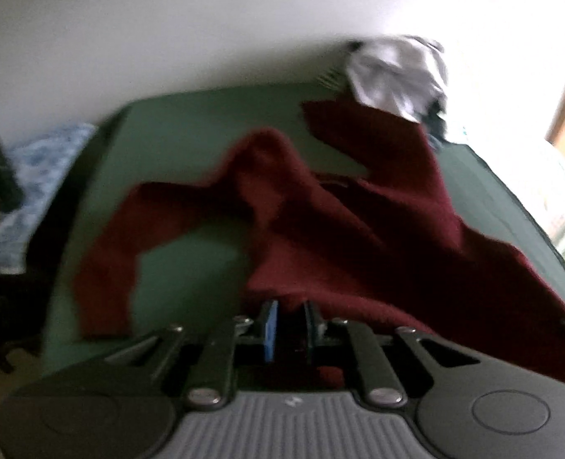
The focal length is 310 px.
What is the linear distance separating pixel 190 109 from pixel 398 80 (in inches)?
18.00

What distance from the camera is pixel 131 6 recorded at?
50.2 cm

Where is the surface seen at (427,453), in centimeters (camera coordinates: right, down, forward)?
(2.5, 4.0, 3.8)

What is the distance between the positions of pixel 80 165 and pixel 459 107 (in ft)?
3.286

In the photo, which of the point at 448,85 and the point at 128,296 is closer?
the point at 128,296

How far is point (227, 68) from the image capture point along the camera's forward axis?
2.274 feet

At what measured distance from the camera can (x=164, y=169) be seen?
18.98 inches

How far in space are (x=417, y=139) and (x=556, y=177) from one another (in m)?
0.846

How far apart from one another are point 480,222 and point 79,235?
625 millimetres

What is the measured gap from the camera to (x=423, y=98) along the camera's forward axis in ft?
1.704

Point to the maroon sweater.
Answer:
[369,229]

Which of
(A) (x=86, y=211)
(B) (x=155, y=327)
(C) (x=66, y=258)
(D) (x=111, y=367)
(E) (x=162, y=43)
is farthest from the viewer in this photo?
(E) (x=162, y=43)

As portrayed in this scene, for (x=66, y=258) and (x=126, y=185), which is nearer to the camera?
(x=66, y=258)

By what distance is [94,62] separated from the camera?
0.576 m

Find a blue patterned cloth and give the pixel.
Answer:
[25,187]

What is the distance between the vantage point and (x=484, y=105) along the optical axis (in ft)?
2.771

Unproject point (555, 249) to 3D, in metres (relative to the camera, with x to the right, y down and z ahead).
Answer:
(0.484, 0.036, 0.375)

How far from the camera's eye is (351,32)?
2.176 feet

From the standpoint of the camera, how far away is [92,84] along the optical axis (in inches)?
24.28
